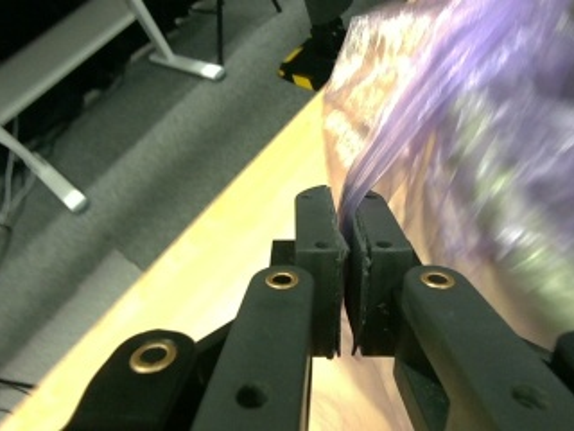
In this picture, how far from the camera is the spot at 76,103?
Options: 2.66 m | 1.82 m
=> 1.82 m
Under 1.1 m from the camera, the spot at 38,158?
Options: No | Yes
=> No
In this picture, how far from the camera is the spot at 182,279?
Options: 0.16 m | 0.33 m | 0.67 m | 1.36 m
=> 0.33 m
distance from camera to the spot at 9,200?
Options: 1.60 m | 0.77 m
=> 1.60 m
Relative to the camera, is the spot at 244,123 farther off than the spot at 85,277?
Options: No | Yes
=> Yes
Compute the depth of the spot at 51,327 in camera coordinates.
Options: 1.21 m | 2.24 m
=> 1.21 m
